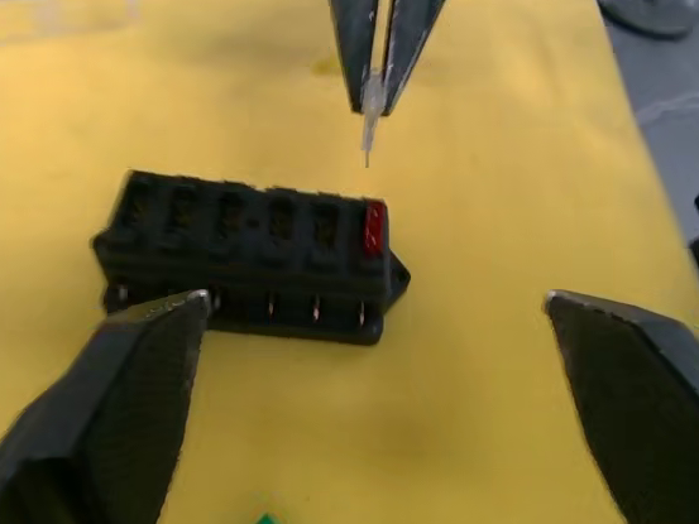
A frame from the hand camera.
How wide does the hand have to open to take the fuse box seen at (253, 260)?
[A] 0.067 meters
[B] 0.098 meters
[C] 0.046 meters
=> C
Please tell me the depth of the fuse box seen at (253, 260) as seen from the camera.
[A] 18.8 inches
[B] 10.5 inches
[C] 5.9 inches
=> C
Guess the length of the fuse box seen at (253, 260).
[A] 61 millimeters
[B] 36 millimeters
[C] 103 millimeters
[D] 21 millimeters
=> C
